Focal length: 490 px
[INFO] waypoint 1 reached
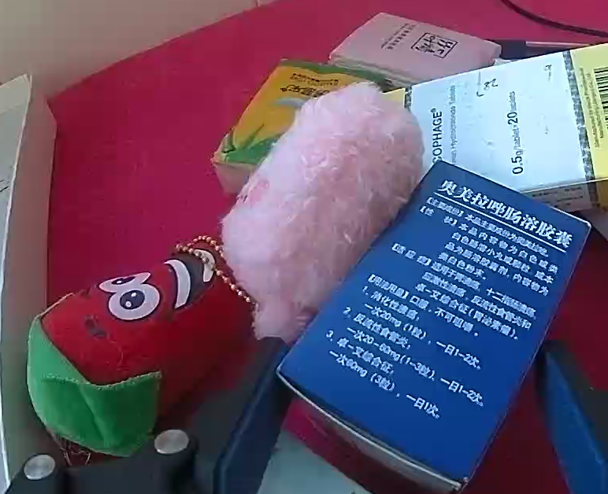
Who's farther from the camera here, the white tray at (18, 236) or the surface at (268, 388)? The white tray at (18, 236).
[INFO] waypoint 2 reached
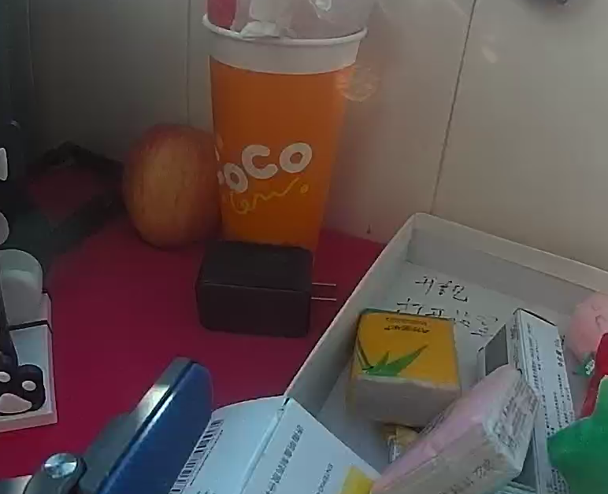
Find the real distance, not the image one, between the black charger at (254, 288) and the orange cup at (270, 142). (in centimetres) About 8.0 centimeters.
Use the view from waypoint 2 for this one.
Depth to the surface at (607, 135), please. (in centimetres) About 25.8 centimeters.
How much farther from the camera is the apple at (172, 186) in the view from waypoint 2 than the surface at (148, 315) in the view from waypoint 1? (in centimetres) 16.4 centimeters.
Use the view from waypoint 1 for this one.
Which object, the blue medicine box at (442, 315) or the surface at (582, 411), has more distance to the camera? The blue medicine box at (442, 315).
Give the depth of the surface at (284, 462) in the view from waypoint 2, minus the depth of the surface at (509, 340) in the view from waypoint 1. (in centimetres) 4.1 centimeters.
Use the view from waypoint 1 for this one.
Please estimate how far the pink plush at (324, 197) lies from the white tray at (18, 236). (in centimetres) About 14.5 centimeters.
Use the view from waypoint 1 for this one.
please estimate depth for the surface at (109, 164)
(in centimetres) About 24.7 centimeters.
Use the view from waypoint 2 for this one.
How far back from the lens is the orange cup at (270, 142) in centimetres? About 24.8 centimeters.
